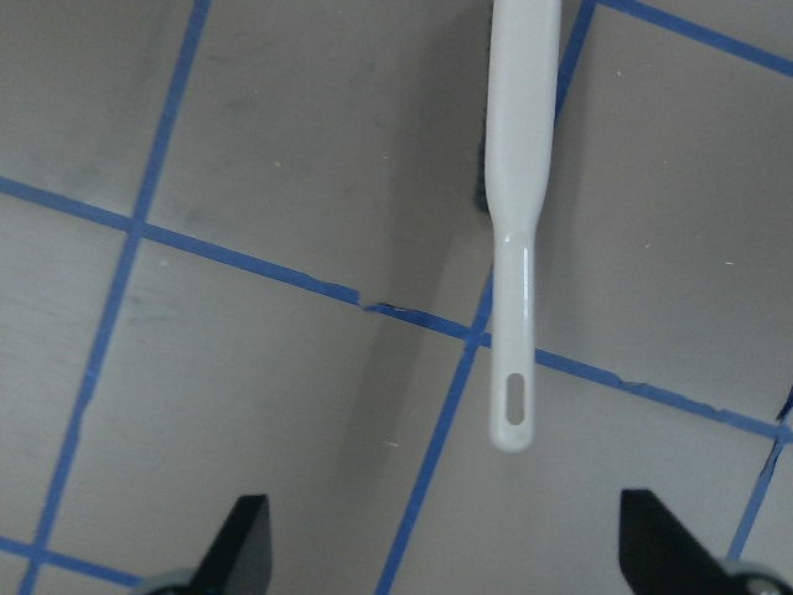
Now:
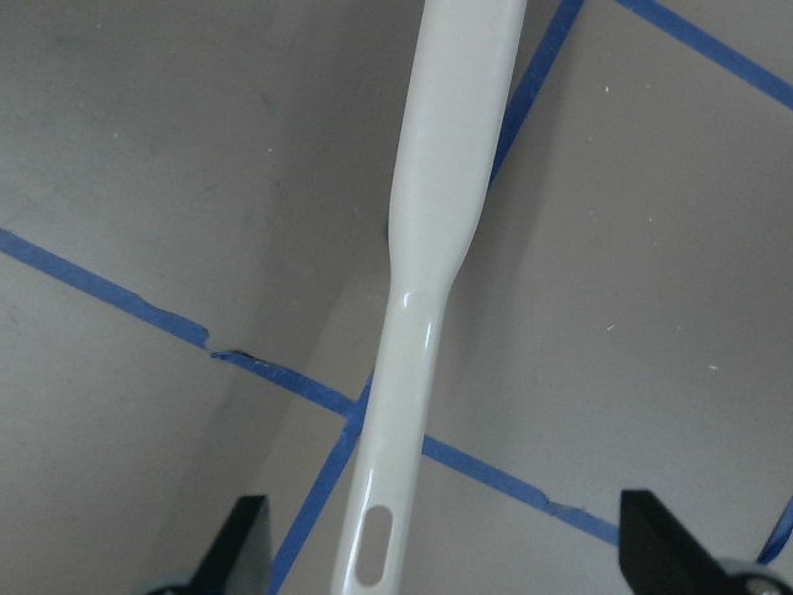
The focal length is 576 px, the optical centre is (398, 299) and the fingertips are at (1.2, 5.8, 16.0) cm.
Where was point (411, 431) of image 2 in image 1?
[526, 327]
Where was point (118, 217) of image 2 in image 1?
[286, 222]
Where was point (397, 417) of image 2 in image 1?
[515, 319]
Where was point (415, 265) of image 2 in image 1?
[510, 214]
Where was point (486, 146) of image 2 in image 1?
[547, 122]
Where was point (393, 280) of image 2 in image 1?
[495, 228]
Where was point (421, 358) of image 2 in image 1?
[525, 275]
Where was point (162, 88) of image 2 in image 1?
[305, 127]
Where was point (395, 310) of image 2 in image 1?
[501, 248]
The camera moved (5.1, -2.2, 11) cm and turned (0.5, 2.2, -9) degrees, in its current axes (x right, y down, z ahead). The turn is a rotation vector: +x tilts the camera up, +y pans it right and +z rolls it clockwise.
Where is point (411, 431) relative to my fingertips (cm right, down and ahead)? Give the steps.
Same point in image 1: (526, 327)
Lens distortion: small
Without the rotation = (526, 327) rotated by (-0.5, -2.2, 9) degrees = (497, 350)
Shift in x = 497 - 411 = 86 px
Pixels from centre = 497 - 398 = 99 px
Depth = (focal length × move right - pixels from centre × move ahead) / shift = (576 × 5.1 - 99 × 11) / 86 = (2937.6 - 1089) / 86 = 1848.6 / 86 = 21.5 cm
Right of the camera = (x - centre x) × depth / focal length = (411 - 398) × 21.5 / 576 = 0.5 cm
Down from the camera = (y - centre y) × depth / focal length = (431 - 299) × 21.5 / 576 = 4.9 cm
From the fingertips = (right, down, depth) - fingertips = (0.5, 4.9, 21.5) - (1.2, 5.8, 16.0) = (-0.7, -0.9, 5.5) cm
Between the fingers? no
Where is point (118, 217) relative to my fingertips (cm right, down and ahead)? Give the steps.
Same point in image 1: (286, 222)
Lens distortion: small
Without the rotation = (286, 222) rotated by (-0.5, -2.2, 9) degrees = (276, 208)
Shift in x = 276 - 118 = 158 px
Pixels from centre = 276 - 398 = -122 px
Depth = (focal length × move right - pixels from centre × move ahead) / shift = (576 × 5.1 - (-122) × 11) / 158 = (2937.6 - (-1342)) / 158 = 4279.6 / 158 = 27.1 cm
Right of the camera = (x - centre x) × depth / focal length = (118 - 398) × 27.1 / 576 = -13.2 cm
Down from the camera = (y - centre y) × depth / focal length = (217 - 299) × 27.1 / 576 = -3.9 cm
From the fingertips = (right, down, depth) - fingertips = (-13.2, -3.9, 27.1) - (1.2, 5.8, 16.0) = (-14.4, -9.7, 11.1) cm
Between the fingers? no
